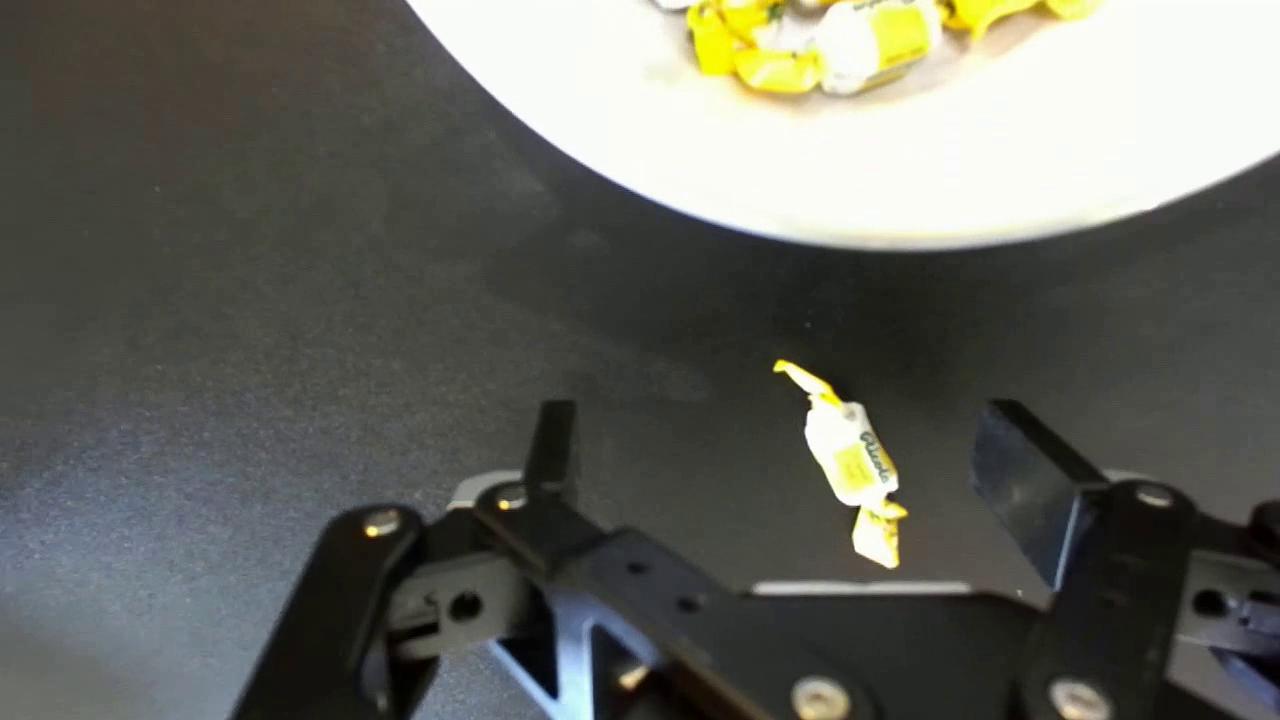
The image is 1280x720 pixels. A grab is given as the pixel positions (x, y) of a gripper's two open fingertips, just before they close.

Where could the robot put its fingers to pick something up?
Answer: [[783, 491], [928, 433]]

